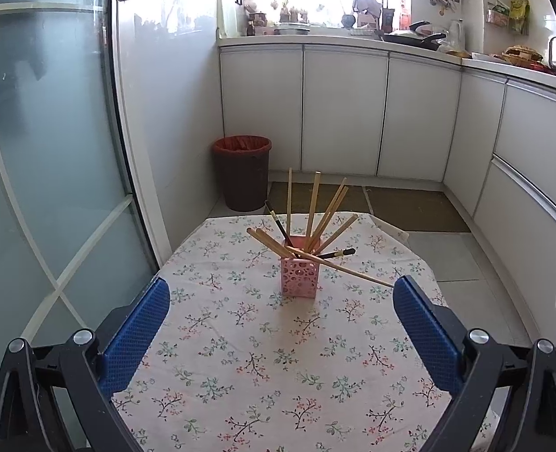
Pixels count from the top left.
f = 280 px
which farther the spot at pixel (271, 129) vs the spot at pixel (181, 123):
The spot at pixel (271, 129)
depth to the spot at pixel (296, 212):
1265mm
the spot at pixel (325, 284) depth value:
555mm
